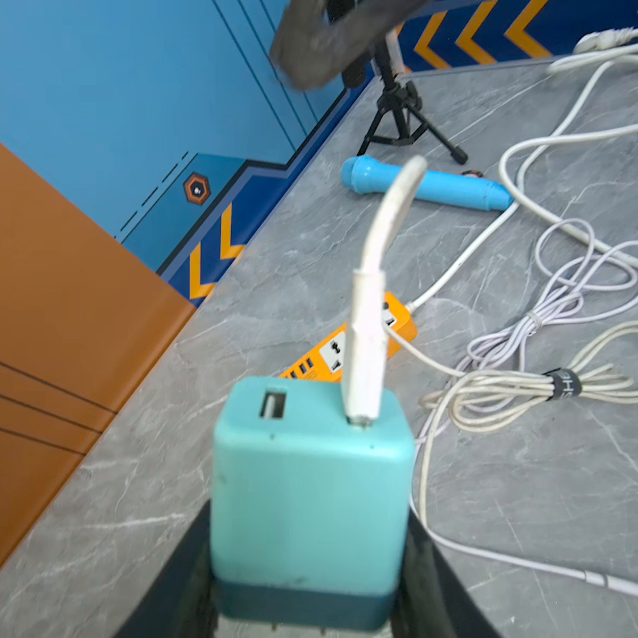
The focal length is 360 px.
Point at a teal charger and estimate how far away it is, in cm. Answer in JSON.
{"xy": [312, 481], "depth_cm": 6.8}
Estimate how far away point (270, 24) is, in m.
0.562
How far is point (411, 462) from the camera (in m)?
0.069
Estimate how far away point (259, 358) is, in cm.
46.7
